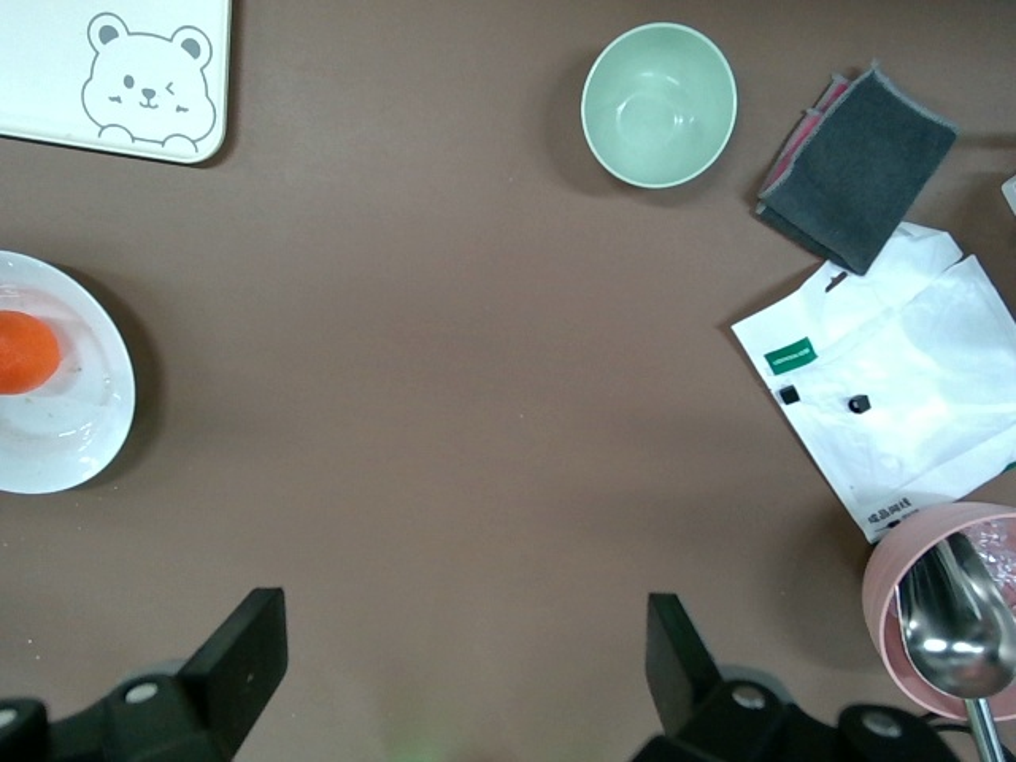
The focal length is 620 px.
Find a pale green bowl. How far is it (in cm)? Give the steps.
Location: (661, 107)
Opposite edges: (581, 105), (737, 105)
Size in pixels = 737 - 581 = 156 px
True size ≈ 12.1 cm
Distance from the camera = focal length × true size / size in pixels = 620 × 12.1 / 156 = 48.1 cm
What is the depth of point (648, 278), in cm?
55.6
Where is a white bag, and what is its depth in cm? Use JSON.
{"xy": [888, 389], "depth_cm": 56.9}
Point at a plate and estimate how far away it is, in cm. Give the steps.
Location: (56, 396)
Opposite edges: (68, 277), (68, 488)
Size in pixels = 488 - 277 = 211 px
True size ≈ 20.0 cm
Distance from the camera = focal length × true size / size in pixels = 620 × 20.0 / 211 = 58.8 cm
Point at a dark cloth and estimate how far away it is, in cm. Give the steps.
Location: (858, 169)
Opposite edges: (800, 244), (903, 93)
Size in pixels = √((903 - 800)² + (244 - 93)²) = 183 px
True size ≈ 14.6 cm
Distance from the camera = focal length × true size / size in pixels = 620 × 14.6 / 183 = 49.5 cm
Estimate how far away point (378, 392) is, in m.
0.583
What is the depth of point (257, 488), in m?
0.606
